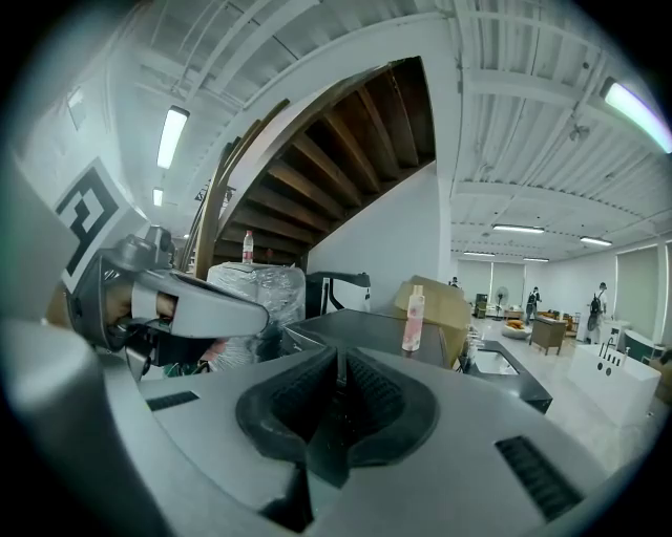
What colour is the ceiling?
White
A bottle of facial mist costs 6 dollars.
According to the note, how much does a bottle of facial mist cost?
It costs 6 dollars.
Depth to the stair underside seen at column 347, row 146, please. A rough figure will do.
1072 mm
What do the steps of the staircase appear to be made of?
Dark wood
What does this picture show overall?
A fisheye view from a robot gripper shows a bright indoor space with a staircase overhead, a bottle on a dark surface, and furniture and people in the background.
